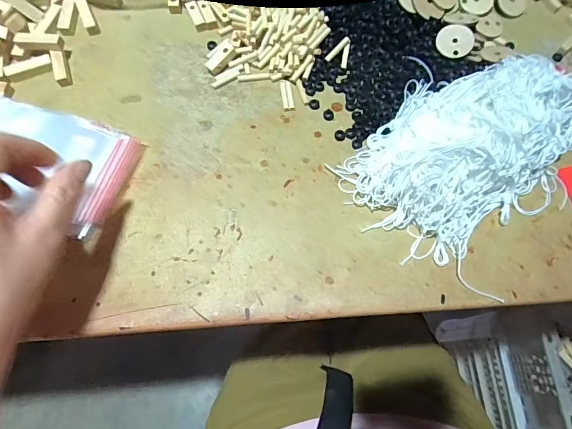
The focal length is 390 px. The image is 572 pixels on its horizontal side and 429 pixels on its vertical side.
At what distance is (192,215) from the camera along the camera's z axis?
333 mm

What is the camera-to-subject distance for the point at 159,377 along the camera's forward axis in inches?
38.08

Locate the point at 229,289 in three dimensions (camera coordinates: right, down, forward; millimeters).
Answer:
(-43, 59, 309)

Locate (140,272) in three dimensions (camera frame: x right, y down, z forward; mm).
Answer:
(-113, 45, 315)

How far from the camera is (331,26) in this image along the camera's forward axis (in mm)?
376

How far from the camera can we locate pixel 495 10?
397 millimetres

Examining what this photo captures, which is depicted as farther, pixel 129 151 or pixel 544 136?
pixel 129 151

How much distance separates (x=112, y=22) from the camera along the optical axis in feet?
1.336

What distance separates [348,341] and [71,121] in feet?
1.498

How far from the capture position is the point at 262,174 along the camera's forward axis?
34.6 centimetres

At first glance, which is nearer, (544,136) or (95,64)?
(544,136)

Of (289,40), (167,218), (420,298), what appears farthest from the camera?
(289,40)

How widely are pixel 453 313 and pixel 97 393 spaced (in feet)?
2.840

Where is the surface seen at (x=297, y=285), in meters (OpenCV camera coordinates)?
(0.009, 0.056, 0.308)

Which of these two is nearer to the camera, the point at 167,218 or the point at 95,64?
the point at 167,218

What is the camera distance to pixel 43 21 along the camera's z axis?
39.6 cm

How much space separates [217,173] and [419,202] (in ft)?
0.569

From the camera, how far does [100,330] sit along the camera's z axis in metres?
0.299

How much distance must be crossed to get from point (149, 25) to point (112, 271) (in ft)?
0.822

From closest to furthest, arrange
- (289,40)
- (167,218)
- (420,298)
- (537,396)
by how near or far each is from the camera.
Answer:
(420,298)
(167,218)
(289,40)
(537,396)

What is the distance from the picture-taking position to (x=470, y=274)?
1.015ft

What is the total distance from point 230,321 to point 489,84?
0.936 feet

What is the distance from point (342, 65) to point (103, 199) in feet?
0.813
